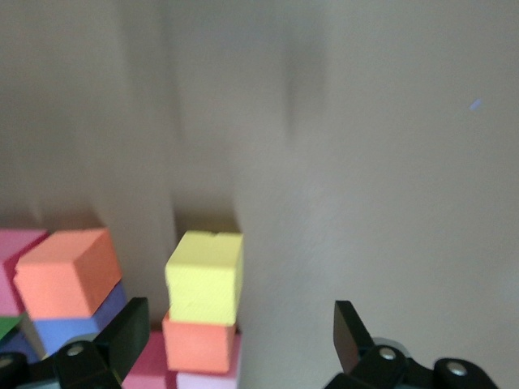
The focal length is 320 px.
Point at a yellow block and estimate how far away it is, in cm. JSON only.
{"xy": [204, 267], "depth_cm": 25.9}
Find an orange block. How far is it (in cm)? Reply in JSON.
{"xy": [69, 273], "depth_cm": 27.1}
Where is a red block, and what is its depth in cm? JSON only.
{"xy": [17, 242], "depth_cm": 30.7}
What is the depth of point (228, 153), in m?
0.29
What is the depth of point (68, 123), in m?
0.28
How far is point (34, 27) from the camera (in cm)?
25.8
